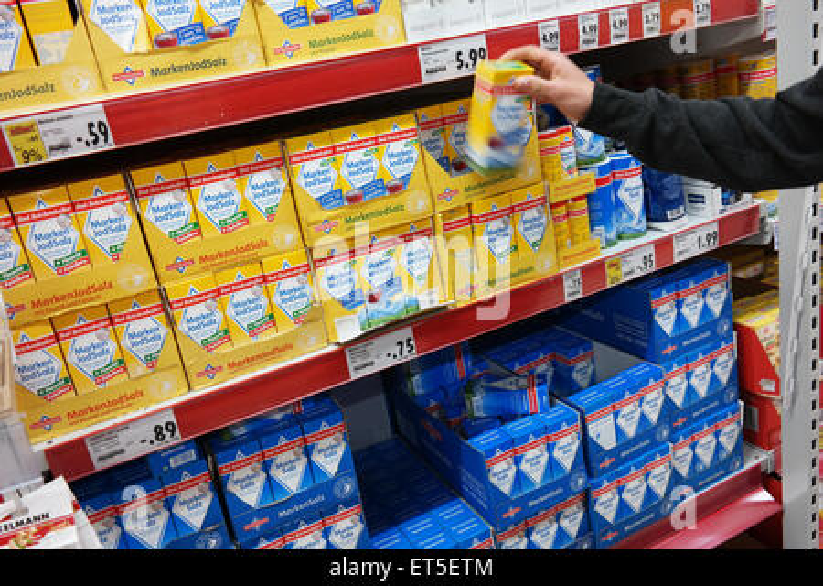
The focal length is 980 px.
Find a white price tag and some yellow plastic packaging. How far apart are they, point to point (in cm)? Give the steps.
White price tag: pixel (134, 440), depth ≈ 107.3 cm
Yellow plastic packaging: pixel (498, 118), depth ≈ 106.9 cm
Difference in the image plane ≈ 52.9 cm
Depth difference = 107.3 − 106.9 = 0.4 cm
Distance = √(difference in the image plane² + depth difference²) = √(52.9² + 0.4²) = 52.9 cm
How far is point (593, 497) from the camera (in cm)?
139.7
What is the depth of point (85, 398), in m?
1.07
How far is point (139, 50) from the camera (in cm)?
101.8
